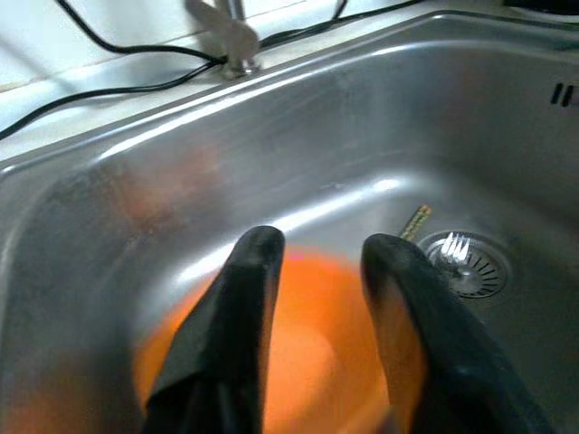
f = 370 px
(1) Quick one: how much further out is the spot at pixel (20, 70) than the spot at pixel (110, 318)?
Solution: Roughly 2.0 inches farther from the camera.
(2) Quick one: how much further out is the spot at pixel (84, 98) than the spot at pixel (11, 312)?
Solution: Roughly 6.8 inches farther from the camera.
(3) Checking: how far is the spot at pixel (489, 34) from the spot at pixel (11, 312)?
Solution: Estimated: 19.1 inches.
(4) If I drew a straight line from the spot at pixel (20, 70) to the spot at pixel (552, 28), how long would it be?
Solution: Straight line: 20.8 inches.
(5) Checking: how far is the spot at pixel (324, 88) from my camera right now?
Solution: Maybe 15.6 inches.
(6) the spot at pixel (552, 28) further than 6 inches from cam
Answer yes or no.
Solution: Yes
(7) What's the z-distance of the spot at pixel (489, 34) from the camera?
Solution: 15.3 inches.
